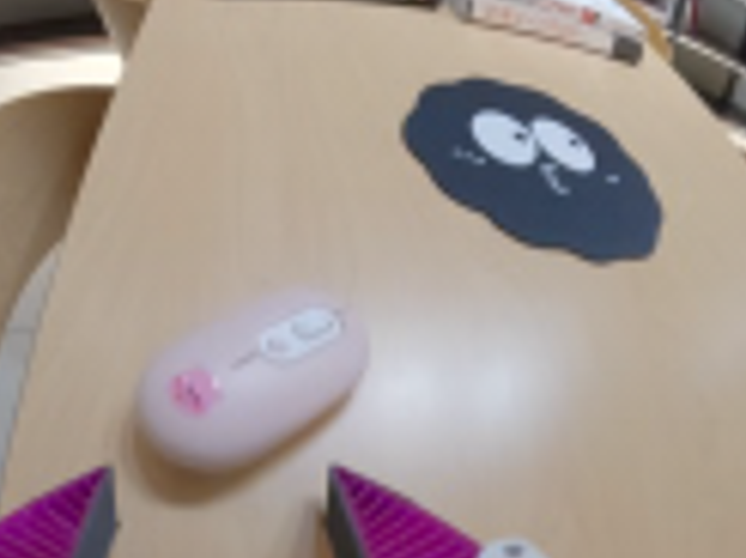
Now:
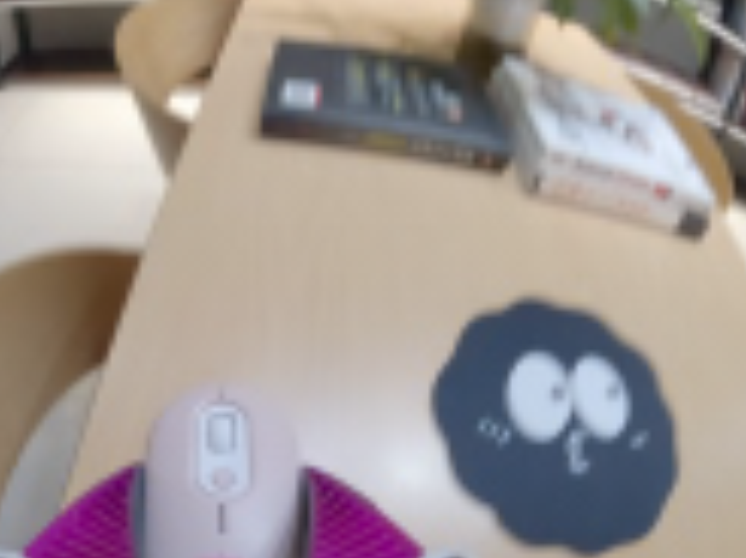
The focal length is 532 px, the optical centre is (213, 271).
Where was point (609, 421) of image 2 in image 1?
[578, 161]
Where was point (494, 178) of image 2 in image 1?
[430, 12]
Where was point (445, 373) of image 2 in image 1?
[411, 117]
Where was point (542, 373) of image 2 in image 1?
[502, 123]
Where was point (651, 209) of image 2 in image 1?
[583, 32]
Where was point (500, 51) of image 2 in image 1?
out of view
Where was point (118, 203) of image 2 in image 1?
hidden
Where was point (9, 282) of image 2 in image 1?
[0, 121]
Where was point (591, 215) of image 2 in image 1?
[526, 37]
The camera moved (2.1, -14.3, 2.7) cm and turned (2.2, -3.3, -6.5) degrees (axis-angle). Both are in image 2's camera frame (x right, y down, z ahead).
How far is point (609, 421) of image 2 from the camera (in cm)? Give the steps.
Same point in image 1: (578, 161)
Lens distortion: too large to triangulate
Estimated depth ≈ 28.2 cm
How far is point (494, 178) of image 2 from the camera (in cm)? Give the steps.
Same point in image 1: (430, 12)
Lens distortion: too large to triangulate
Estimated depth ≈ 45.7 cm
